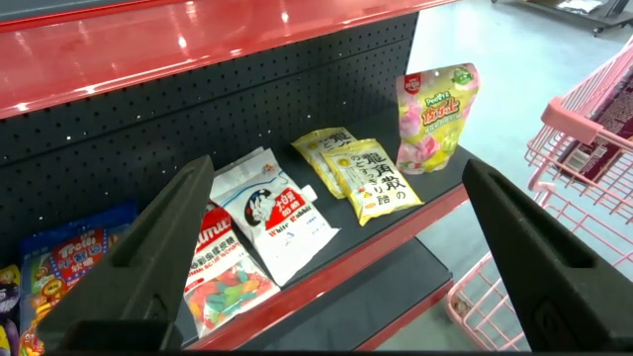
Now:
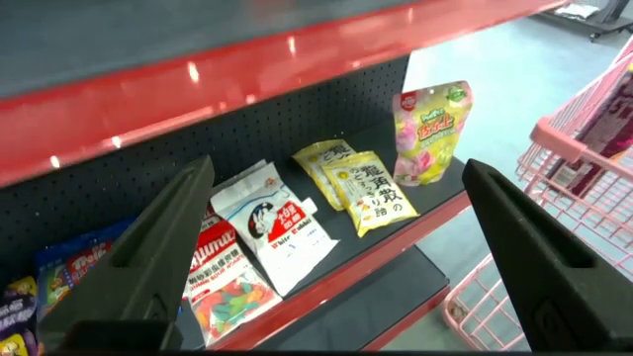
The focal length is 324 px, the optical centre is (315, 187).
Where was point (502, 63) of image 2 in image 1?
[504, 57]
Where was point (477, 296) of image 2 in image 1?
[481, 290]
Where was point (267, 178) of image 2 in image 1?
[265, 164]
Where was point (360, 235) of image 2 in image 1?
[362, 224]
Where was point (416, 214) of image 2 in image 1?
[420, 202]
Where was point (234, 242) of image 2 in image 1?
[230, 230]
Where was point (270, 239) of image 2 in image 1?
[267, 227]
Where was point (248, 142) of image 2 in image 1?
[245, 128]
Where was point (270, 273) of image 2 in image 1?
[267, 262]
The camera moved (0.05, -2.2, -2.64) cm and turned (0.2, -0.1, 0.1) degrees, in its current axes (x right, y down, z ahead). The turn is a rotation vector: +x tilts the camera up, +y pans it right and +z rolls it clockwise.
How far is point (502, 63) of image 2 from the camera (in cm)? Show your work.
In image 1: (504, 57)
Lens distortion: small
With the camera's turn undone = (504, 57) rotated by (-0.2, 0.1, -0.1) degrees = (504, 58)
Parallax in y = 58 - 63 = -5 px, too small to triangulate
Estimated depth ≈ 218.8 cm
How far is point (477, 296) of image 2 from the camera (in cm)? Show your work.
In image 1: (481, 290)
Lens distortion: small
With the camera's turn undone = (481, 290) rotated by (-0.2, 0.1, -0.1) degrees = (482, 291)
Parallax in x = 482 - 477 = 5 px, too small to triangulate
Estimated depth ≈ 98.6 cm
